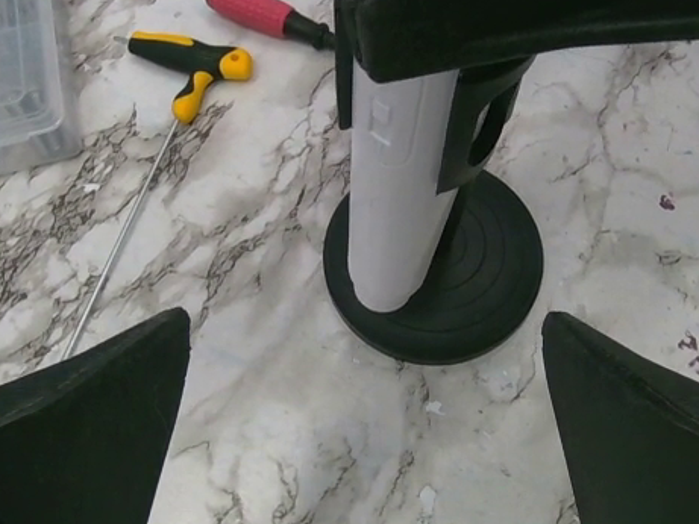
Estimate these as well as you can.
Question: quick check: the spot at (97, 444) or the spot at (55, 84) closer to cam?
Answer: the spot at (97, 444)

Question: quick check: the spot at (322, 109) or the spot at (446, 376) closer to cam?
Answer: the spot at (446, 376)

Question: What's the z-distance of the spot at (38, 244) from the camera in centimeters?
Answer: 33.0 cm

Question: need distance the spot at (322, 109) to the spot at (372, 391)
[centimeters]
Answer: 16.7 cm

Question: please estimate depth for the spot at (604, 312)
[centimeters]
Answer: 29.5 cm

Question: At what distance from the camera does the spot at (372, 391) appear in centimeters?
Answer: 28.9 cm

